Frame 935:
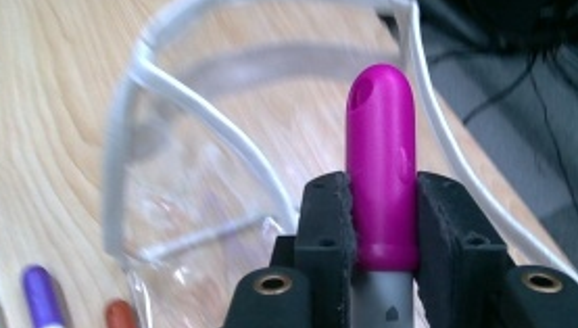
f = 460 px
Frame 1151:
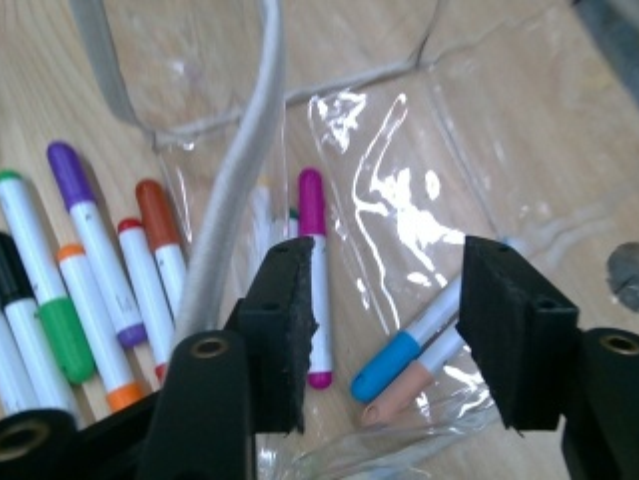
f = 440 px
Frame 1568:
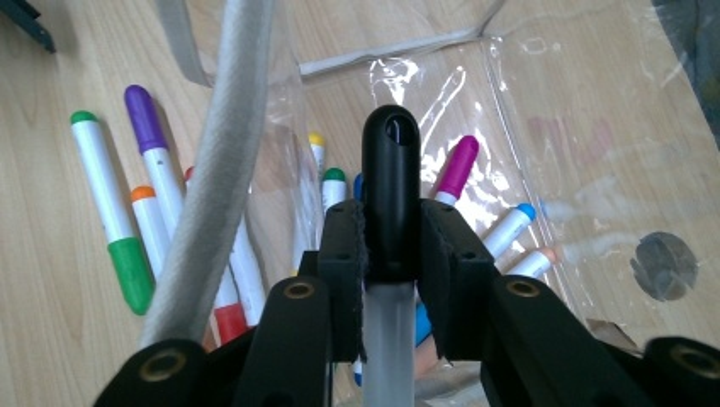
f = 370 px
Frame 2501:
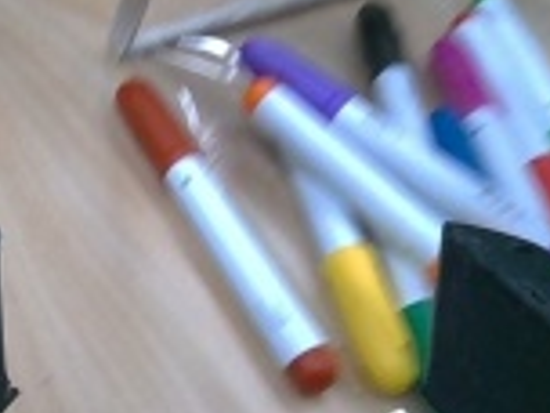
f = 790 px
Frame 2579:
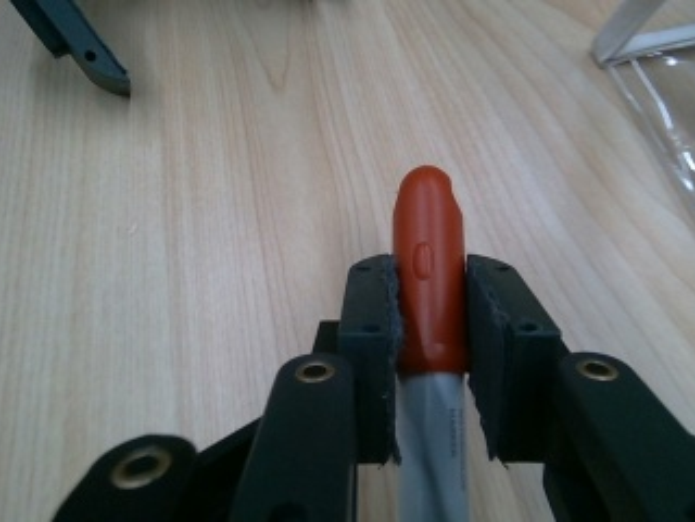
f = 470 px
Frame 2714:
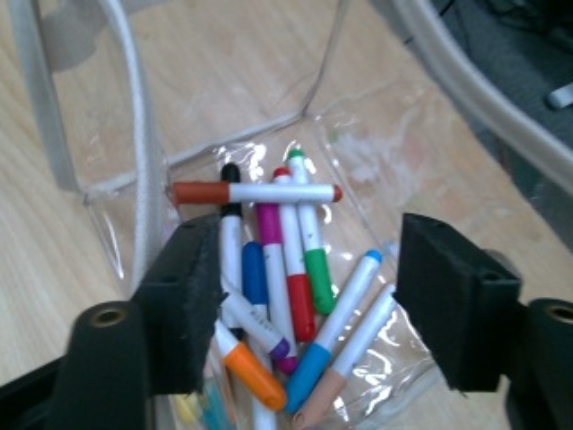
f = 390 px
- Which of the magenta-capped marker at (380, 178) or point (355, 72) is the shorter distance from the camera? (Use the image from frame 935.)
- The magenta-capped marker at (380, 178).
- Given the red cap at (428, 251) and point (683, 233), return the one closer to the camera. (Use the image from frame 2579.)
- The red cap at (428, 251).
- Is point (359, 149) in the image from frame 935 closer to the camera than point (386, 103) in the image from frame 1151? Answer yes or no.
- Yes.
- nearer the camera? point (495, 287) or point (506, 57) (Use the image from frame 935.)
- Point (495, 287).
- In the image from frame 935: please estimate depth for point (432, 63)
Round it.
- 62 in.
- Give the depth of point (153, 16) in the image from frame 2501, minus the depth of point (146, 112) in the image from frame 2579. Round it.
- 7 in.
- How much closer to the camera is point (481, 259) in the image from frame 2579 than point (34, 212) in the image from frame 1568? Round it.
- 5 in.
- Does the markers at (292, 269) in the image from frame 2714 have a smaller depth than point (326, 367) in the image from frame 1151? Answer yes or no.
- No.
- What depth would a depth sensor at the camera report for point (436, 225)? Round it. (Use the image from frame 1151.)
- 11 in.
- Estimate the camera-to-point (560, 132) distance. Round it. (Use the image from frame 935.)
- 57 in.
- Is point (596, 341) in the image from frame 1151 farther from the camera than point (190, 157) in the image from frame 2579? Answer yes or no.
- No.
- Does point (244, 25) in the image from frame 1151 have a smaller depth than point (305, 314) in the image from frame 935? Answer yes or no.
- No.
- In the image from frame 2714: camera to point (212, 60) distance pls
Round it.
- 14 in.
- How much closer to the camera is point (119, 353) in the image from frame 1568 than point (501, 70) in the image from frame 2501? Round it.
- 4 in.
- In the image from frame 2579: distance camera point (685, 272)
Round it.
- 5 in.
